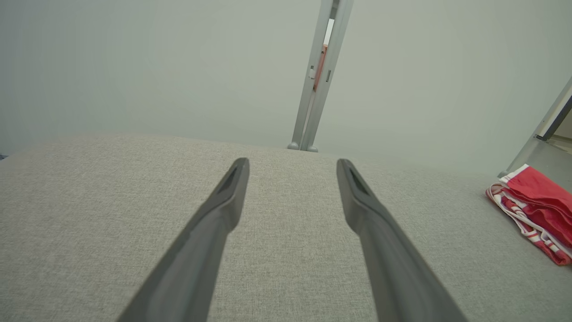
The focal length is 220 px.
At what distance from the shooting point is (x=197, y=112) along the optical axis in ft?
2.282

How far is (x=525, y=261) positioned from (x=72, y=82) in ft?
3.517

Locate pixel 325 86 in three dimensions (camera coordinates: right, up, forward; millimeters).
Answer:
(126, 213, 691)

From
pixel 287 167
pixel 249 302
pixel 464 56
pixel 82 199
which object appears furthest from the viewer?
pixel 464 56

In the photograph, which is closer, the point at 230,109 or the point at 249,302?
the point at 249,302

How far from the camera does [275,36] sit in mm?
613

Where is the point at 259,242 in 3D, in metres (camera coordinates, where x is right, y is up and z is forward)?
(-0.028, -0.096, 0.236)

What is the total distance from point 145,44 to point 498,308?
85.4 cm

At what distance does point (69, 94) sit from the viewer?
0.622 meters

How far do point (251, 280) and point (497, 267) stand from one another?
0.311m

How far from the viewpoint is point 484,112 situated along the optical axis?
795 millimetres

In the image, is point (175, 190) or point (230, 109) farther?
point (230, 109)

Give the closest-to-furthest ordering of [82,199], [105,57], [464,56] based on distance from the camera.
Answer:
1. [82,199]
2. [105,57]
3. [464,56]

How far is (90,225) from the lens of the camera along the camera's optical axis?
8.53 inches

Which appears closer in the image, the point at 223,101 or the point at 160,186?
the point at 160,186

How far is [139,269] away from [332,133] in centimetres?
68.1

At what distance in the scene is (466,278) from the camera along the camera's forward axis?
242mm

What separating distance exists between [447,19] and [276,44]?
51.6 cm

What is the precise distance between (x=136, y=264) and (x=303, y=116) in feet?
2.051

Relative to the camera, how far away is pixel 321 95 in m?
0.705

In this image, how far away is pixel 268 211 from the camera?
27.6 centimetres

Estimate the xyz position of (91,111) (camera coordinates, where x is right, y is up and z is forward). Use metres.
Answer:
(-0.602, 0.131, 0.656)

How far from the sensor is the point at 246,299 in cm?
18.5
